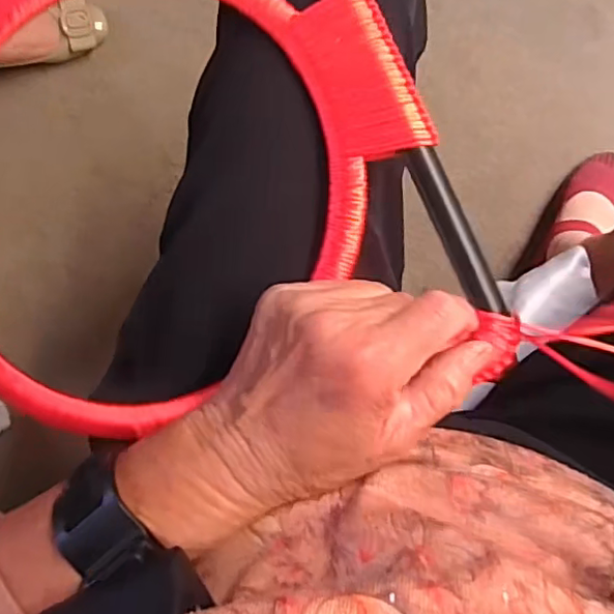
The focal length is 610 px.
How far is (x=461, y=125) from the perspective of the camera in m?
0.855

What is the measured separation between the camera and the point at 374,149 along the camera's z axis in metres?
0.307

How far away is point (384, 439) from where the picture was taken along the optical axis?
274 mm

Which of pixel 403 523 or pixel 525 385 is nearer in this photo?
pixel 403 523

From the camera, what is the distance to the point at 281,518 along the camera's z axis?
0.290m

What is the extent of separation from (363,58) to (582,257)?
279mm

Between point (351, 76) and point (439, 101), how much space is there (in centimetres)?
60.6

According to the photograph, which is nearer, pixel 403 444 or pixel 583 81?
pixel 403 444

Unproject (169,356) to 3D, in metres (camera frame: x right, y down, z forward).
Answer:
(-0.077, 0.026, 0.339)

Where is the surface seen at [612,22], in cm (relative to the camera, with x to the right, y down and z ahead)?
(40.6, -38.4, 80.2)

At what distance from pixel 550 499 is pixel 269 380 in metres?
0.125

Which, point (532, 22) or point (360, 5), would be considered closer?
point (360, 5)

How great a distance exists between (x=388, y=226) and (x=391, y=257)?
0.021 meters

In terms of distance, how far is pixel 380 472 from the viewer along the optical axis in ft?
0.940

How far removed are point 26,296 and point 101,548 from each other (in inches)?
25.03

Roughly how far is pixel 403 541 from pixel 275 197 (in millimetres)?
168

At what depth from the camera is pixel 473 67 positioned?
33.31 inches

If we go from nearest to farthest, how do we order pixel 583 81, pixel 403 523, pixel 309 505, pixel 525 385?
1. pixel 403 523
2. pixel 309 505
3. pixel 525 385
4. pixel 583 81

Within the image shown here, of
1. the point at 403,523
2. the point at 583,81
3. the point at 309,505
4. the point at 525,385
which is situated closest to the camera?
the point at 403,523

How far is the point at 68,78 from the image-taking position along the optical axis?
828 millimetres

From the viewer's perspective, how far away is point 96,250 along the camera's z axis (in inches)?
33.47

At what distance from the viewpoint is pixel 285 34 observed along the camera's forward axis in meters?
0.304

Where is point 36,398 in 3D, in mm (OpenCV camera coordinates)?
(-149, 48, 333)
